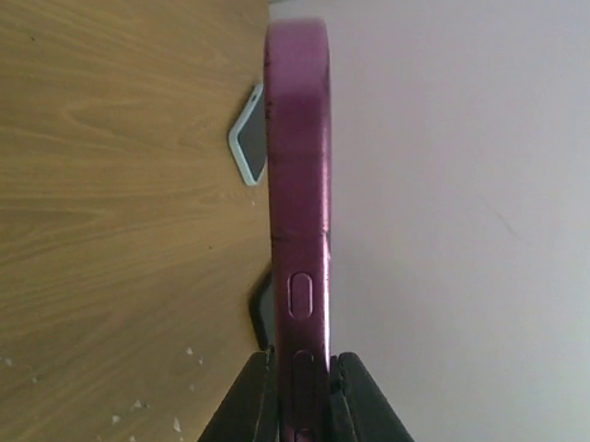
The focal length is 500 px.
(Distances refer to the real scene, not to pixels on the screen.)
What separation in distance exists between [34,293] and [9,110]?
0.357 feet

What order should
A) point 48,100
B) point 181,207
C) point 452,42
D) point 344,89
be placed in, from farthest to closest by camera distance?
point 344,89, point 452,42, point 181,207, point 48,100

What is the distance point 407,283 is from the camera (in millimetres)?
787

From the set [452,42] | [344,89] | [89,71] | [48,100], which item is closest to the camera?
[48,100]

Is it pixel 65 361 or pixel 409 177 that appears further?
pixel 409 177

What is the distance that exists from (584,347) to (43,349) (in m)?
0.719

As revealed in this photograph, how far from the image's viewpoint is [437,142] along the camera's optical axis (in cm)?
75.0

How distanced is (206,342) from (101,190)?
0.192 meters

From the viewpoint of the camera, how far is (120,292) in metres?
0.369

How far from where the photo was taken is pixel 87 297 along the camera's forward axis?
33.6cm

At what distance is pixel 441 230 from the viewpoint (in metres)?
0.763

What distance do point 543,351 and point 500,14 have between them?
1.649ft

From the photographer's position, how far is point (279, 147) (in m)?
0.073

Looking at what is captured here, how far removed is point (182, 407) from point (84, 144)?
0.770ft

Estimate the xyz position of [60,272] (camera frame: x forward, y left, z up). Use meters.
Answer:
(0.315, 0.148, -0.032)

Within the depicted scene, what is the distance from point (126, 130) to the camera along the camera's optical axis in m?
0.392

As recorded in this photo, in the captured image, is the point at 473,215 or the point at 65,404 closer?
the point at 65,404

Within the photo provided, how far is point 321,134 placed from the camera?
0.239ft

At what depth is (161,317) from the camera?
0.414 meters

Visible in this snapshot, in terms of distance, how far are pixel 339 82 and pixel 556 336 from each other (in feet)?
1.664

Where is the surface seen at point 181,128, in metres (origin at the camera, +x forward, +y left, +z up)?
(0.473, 0.108, 0.089)

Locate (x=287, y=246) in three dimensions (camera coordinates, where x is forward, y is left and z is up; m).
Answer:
(0.076, 0.001, -0.004)
